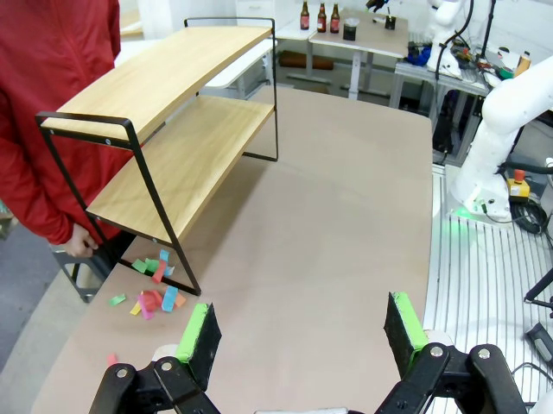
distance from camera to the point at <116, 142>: 29.7 cm
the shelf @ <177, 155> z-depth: 55.4 cm
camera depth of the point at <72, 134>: 31.7 cm
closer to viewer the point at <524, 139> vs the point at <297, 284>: The point at <297, 284>
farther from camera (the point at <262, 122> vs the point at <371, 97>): The point at <371, 97>
